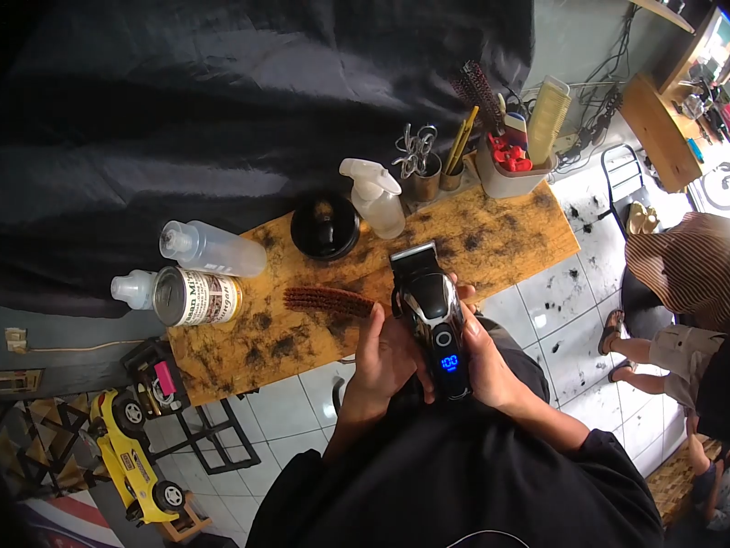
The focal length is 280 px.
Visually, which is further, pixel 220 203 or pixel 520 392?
pixel 220 203

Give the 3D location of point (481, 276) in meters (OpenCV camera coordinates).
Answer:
(0.168, 0.003, 0.381)

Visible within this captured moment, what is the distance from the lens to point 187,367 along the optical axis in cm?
46.1

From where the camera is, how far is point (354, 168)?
23.3cm

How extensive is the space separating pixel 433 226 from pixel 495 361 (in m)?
0.238

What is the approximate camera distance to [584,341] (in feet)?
3.454

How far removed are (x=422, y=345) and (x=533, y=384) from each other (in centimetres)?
29.4

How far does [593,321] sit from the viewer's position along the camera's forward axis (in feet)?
3.426

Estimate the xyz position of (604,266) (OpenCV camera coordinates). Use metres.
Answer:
(1.240, -0.049, 1.061)

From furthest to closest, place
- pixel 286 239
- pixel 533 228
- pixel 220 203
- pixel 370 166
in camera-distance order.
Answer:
pixel 286 239 → pixel 533 228 → pixel 220 203 → pixel 370 166

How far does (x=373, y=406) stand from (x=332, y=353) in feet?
0.429

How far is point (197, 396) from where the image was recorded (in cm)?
45.2

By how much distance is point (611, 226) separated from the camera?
1.023 m

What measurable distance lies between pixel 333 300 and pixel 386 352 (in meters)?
0.135

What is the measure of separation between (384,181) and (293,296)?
225 mm

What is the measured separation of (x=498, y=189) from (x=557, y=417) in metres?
0.313

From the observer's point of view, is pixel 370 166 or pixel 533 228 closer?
pixel 370 166

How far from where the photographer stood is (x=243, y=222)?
400 mm

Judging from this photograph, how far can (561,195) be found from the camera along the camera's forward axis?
46.63 inches

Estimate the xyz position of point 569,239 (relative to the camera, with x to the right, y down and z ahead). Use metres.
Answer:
(0.322, -0.058, 0.356)

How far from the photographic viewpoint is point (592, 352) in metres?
1.030

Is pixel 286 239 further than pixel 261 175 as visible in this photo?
Yes

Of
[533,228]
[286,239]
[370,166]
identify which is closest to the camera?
[370,166]
